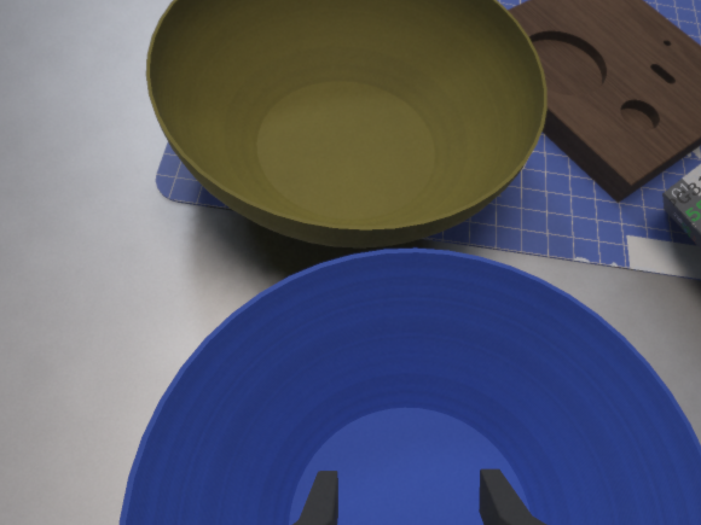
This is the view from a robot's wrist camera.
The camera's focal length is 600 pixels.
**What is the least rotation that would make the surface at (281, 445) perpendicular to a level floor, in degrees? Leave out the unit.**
42

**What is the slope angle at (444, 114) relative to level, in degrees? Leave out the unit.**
34

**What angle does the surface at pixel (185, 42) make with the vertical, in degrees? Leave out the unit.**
24

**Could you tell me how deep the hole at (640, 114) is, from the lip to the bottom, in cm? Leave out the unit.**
0.6

